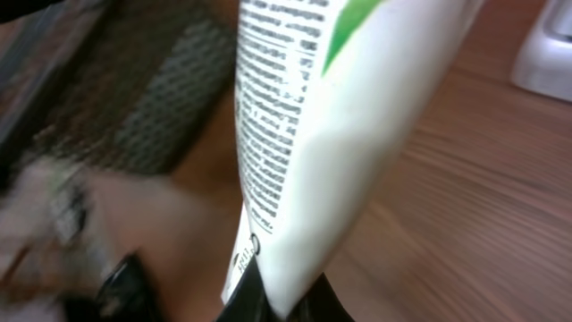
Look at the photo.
Q1. Of the spot at pixel x=537, y=187 and the spot at pixel x=323, y=152, which one is farther from the camera?
A1. The more distant is the spot at pixel x=537, y=187.

Q2. Check which of the spot at pixel x=114, y=286 and the spot at pixel x=419, y=194 is farther from the camera.
A2. The spot at pixel x=114, y=286 is farther.

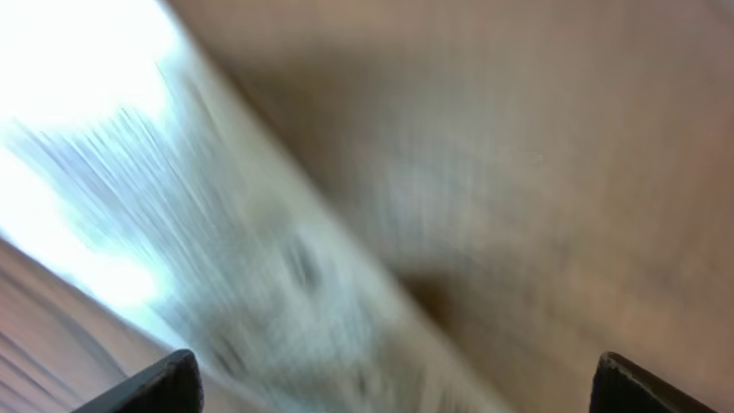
Q3. Check which of the spot at pixel x=610, y=159 and the spot at pixel x=15, y=12 is farther from the camera.
A3. The spot at pixel x=610, y=159 is farther.

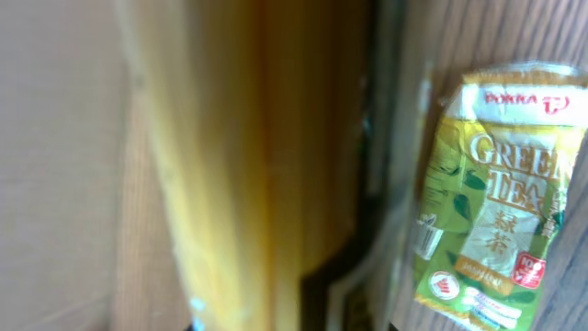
Q4. Check which of the spot at pixel x=512, y=85 and the spot at pixel x=427, y=39 is farther from the camera.
A4. The spot at pixel x=427, y=39 is farther.

